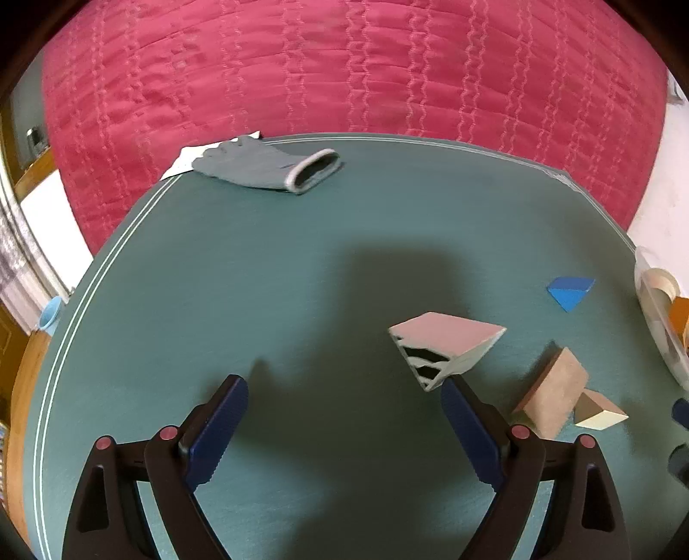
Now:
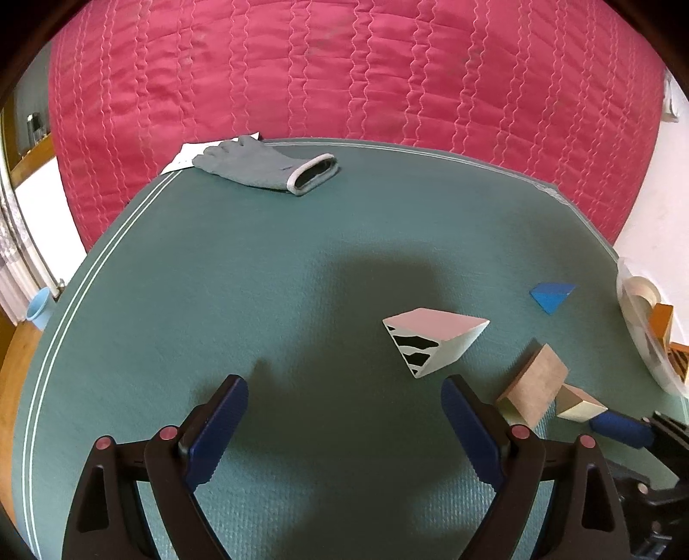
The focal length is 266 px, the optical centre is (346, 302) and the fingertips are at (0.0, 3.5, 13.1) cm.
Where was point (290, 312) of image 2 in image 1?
[290, 315]
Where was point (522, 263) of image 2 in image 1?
[537, 256]
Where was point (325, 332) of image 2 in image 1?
[326, 336]
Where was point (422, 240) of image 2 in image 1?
[429, 235]
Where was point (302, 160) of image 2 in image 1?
[302, 157]
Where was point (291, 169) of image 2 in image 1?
[290, 167]
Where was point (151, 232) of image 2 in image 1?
[150, 239]
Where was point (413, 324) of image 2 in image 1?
[421, 334]
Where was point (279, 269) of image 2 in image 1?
[277, 273]
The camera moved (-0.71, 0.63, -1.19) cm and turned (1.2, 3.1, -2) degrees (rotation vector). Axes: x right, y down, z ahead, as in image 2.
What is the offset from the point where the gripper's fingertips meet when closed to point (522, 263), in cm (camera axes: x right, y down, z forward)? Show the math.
Same point in image 1: (537, 256)
Lens distortion: too large to triangulate
Depth by eye ≈ 21.3 cm
Right of the camera ≈ 17.0 cm
Down from the camera ≈ -3.8 cm
Offset = (right, down, depth) - fingertips = (17.0, -3.8, 21.3) - (0.0, 3.5, 13.1) = (17.0, -7.3, 8.2) cm
Between the fingers? no
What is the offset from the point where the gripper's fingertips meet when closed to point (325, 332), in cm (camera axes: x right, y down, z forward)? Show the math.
Same point in image 1: (326, 336)
Lens distortion: small
Without the rotation = (326, 336) rotated by (-1.2, -3.1, 2) degrees = (310, 341)
Parallax in x = 310 - 325 = -15 px
Pixels from centre = 310 - 346 = -36 px
Depth = (focal length × move right - pixels from centre × move ahead) / parallax = (266 × (-0.71) - (-36) × (-1.19)) / (-15) = (-188.86 - 42.84) / (-15) = -231.7 / (-15) = 15.4 cm
Right of the camera = (x - centre x) × depth / focal length = (325 - 346) × 15.4 / 266 = -1.2 cm
Down from the camera = (y - centre y) × depth / focal length = (332 - 302) × 15.4 / 266 = 1.7 cm
Offset = (right, down, depth) - fingertips = (-1.2, 1.7, 15.4) - (0.0, 3.5, 13.1) = (-1.2, -1.8, 2.3) cm
Between the fingers? no
